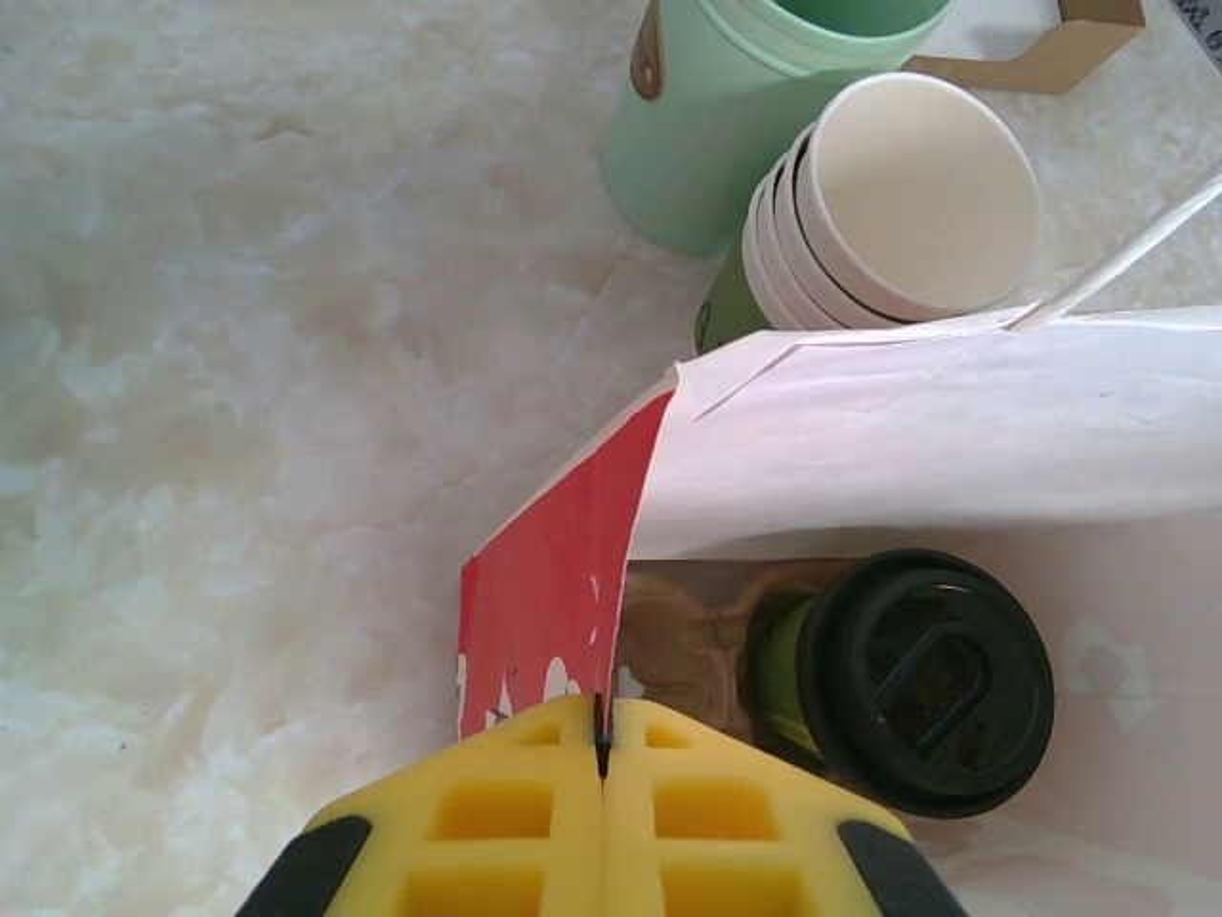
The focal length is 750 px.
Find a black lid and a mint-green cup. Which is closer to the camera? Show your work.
Black lid: at (927, 673), depth ~ 24.5 cm
Mint-green cup: at (728, 75), depth ~ 28.5 cm
Depths: 24.5 < 28.5
Answer: black lid
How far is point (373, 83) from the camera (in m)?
0.39
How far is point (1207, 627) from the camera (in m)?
0.22
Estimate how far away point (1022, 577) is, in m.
0.28
